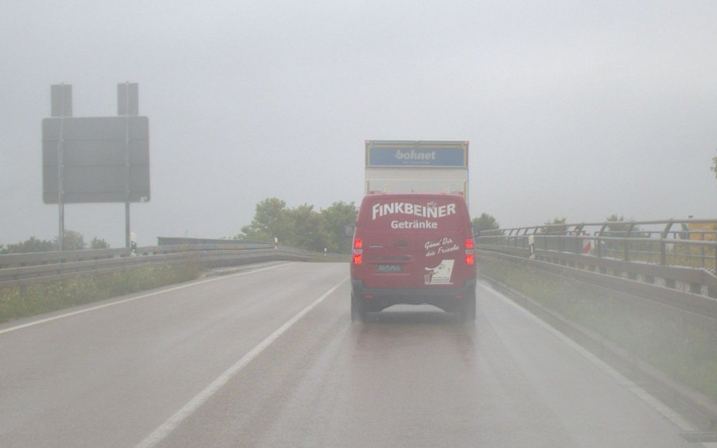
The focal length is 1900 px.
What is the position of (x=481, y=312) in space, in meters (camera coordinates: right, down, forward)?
(1.73, 1.24, 26.91)

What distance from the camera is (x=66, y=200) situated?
176 feet

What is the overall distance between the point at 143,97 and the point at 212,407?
39.1 meters

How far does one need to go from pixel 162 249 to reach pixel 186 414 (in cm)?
3505

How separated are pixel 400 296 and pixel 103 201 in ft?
91.3

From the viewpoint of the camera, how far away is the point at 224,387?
16.5 meters

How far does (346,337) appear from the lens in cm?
2395

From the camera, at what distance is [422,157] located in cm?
4595

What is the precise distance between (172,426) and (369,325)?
12.8m

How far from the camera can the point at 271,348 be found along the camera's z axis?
2147cm

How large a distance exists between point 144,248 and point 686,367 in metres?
29.8

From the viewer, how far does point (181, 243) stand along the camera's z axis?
170 ft

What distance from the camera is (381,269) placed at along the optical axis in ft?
88.5

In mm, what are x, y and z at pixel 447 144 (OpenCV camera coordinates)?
(2149, -1884, 45727)

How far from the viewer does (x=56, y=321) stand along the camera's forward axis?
2699cm

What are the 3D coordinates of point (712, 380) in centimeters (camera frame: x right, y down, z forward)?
(292, 128, 1563)

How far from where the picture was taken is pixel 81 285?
114 ft

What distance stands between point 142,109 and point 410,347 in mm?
32831
